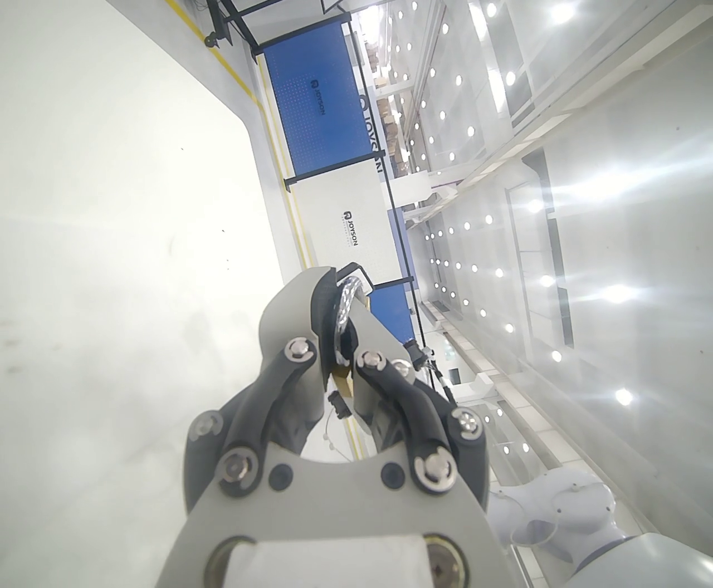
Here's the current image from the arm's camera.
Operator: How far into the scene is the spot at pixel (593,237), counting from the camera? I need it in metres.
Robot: I'd estimate 3.154 m.
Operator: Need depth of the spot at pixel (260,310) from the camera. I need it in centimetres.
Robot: Depth: 52.2 cm.
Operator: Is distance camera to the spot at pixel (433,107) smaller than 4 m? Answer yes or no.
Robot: no
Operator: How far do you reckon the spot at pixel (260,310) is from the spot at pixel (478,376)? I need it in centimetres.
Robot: approx 632.6 cm
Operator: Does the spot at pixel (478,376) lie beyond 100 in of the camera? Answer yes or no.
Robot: yes
